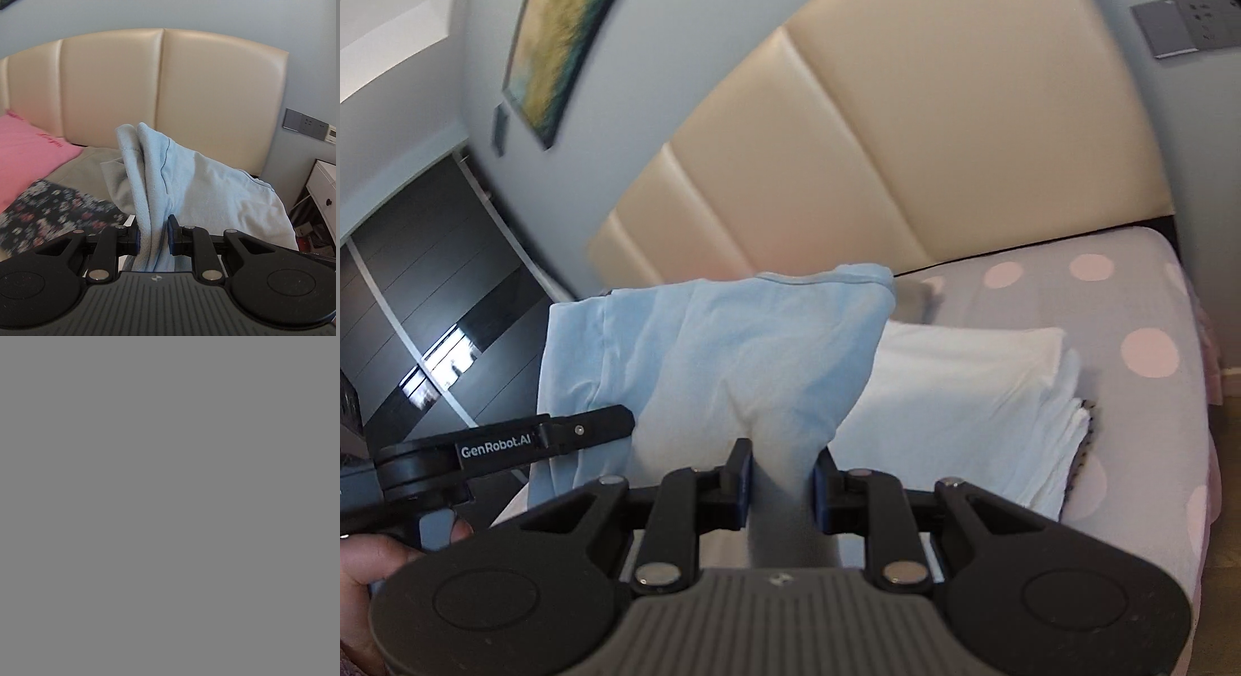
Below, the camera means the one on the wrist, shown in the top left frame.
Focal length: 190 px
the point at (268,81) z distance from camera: 60.3 cm
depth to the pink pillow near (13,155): 52.5 cm
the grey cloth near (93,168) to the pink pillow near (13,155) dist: 33.5 cm
